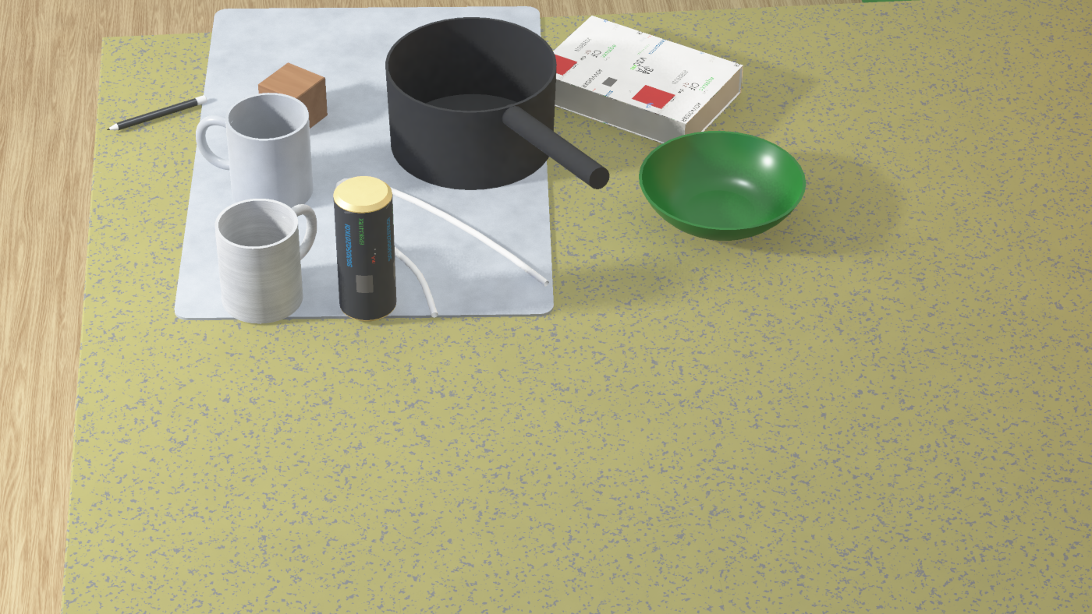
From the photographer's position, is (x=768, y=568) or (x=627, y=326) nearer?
(x=768, y=568)

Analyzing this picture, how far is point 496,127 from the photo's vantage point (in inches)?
96.03

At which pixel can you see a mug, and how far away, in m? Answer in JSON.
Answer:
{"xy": [264, 148], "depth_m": 2.400}

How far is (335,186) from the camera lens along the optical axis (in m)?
2.480

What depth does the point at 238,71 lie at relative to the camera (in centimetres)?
264.3

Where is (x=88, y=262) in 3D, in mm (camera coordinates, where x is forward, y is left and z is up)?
(2394, 436, 42)

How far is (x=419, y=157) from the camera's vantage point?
97.59 inches

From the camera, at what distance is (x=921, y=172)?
251.9 cm

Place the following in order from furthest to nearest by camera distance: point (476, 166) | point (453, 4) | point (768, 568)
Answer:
1. point (453, 4)
2. point (476, 166)
3. point (768, 568)

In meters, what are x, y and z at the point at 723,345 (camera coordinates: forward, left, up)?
(2.307, -0.163, -0.035)

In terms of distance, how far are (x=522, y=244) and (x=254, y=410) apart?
337mm

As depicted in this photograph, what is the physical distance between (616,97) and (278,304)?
450 mm

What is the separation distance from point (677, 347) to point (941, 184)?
373 mm

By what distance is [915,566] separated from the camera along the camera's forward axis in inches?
82.22

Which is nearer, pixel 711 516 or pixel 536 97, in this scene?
pixel 711 516

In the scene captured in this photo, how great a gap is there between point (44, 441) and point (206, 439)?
1.095m

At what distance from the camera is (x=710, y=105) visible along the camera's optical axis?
2.562m

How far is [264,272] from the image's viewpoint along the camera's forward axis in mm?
2284
